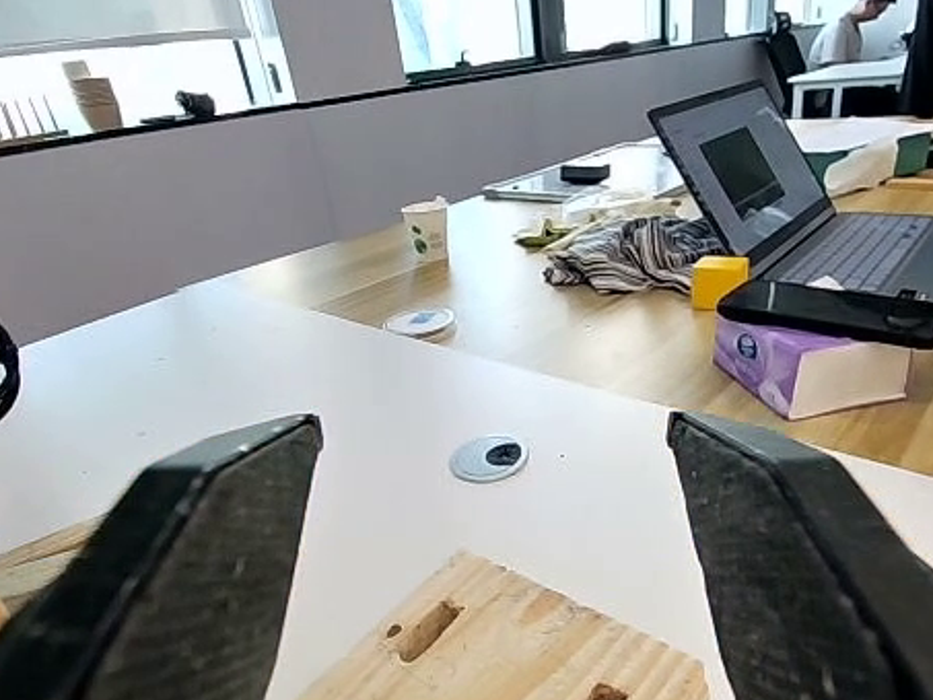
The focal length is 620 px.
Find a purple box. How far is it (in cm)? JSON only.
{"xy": [798, 373], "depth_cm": 46.7}
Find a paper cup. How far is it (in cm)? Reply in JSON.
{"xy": [427, 219], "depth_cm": 98.3}
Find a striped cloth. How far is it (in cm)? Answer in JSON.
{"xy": [643, 254], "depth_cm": 76.9}
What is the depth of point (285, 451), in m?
0.089
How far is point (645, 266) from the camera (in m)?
0.761
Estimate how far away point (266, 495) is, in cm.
8.2
